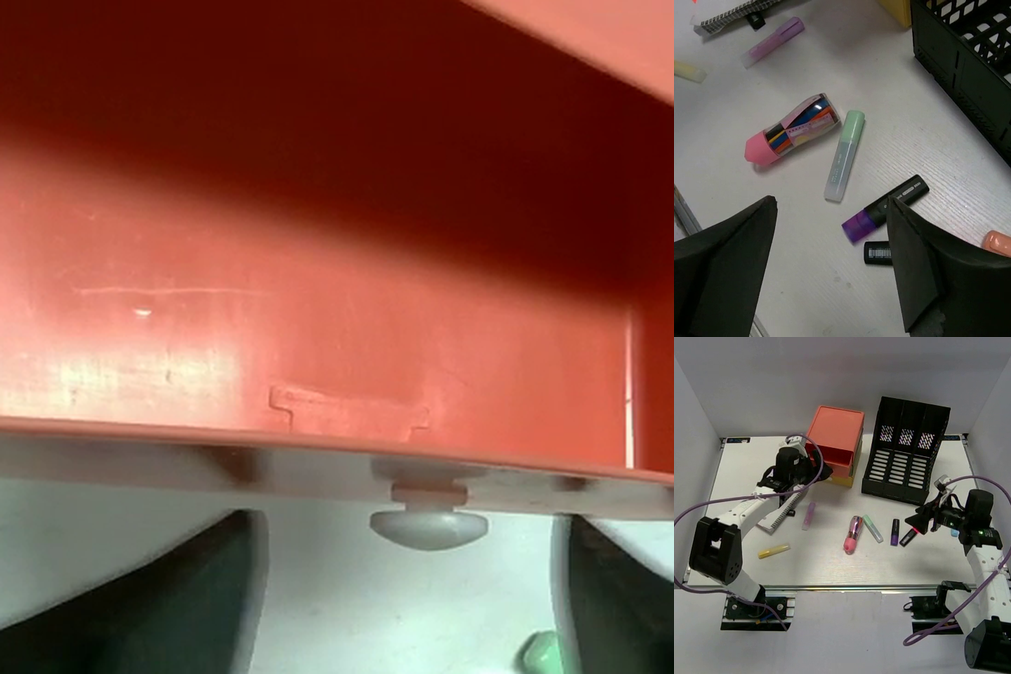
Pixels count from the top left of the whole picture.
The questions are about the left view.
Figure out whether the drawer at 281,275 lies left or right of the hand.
left
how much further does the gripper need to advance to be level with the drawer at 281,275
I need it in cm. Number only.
5.1
